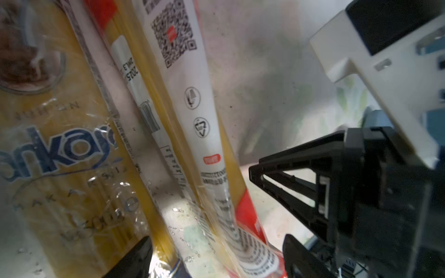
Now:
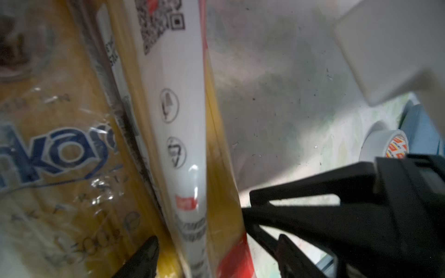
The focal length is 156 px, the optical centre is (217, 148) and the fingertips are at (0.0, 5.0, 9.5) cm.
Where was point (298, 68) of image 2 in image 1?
[268, 81]
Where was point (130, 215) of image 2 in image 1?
[130, 200]
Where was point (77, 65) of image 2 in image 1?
[84, 80]
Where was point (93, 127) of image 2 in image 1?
[97, 127]
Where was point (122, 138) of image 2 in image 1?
[120, 137]
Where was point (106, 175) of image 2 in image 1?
[109, 166]
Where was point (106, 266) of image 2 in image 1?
[110, 240]
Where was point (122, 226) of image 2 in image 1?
[123, 208]
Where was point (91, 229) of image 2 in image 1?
[98, 209]
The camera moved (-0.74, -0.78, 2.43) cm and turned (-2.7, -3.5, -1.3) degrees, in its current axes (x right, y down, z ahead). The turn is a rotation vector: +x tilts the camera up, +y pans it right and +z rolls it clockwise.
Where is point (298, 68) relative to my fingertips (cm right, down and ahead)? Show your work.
In image 1: (268, 81)
Lens distortion: small
Corrected for the turn = (268, 81) rotated by (2.7, 3.5, 1.3) degrees = (282, 72)
Parallax in x = 282 − 298 = -16 px
Pixels from centre = 282 − 217 = 65 px
Depth = (focal length × move right − pixels from centre × move ahead) / parallax = (156 × (-0.74) − 65 × 2.43) / (-16) = (-115.44 − 157.95) / (-16) = -273.39 / (-16) = 17.1 cm
Right of the camera ≈ 9.0 cm
Down from the camera ≈ -8.2 cm
From the fingertips = (right, down, depth) − fingertips = (9.0, -8.2, 17.1) − (0.0, 5.0, 9.5) = (9.0, -13.2, 7.6) cm
Between the fingers? no
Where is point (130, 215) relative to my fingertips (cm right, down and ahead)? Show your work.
In image 1: (130, 200)
Lens distortion: small
Corrected for the turn = (130, 200) rotated by (2.7, 3.5, 1.3) degrees = (142, 189)
Parallax in y = 189 − 215 = -26 px
Pixels from centre = 189 − 148 = 41 px
Depth = (focal length × move down − pixels from centre × move ahead) / parallax = (156 × (-0.78) − 41 × 2.43) / (-26) = (-121.68 − 99.63) / (-26) = -221.31 / (-26) = 8.5 cm
Right of the camera ≈ -4.7 cm
Down from the camera ≈ 3.4 cm
From the fingertips = (right, down, depth) − fingertips = (-4.7, 3.4, 8.5) − (0.0, 5.0, 9.5) = (-4.7, -1.6, -1.0) cm
Between the fingers? no
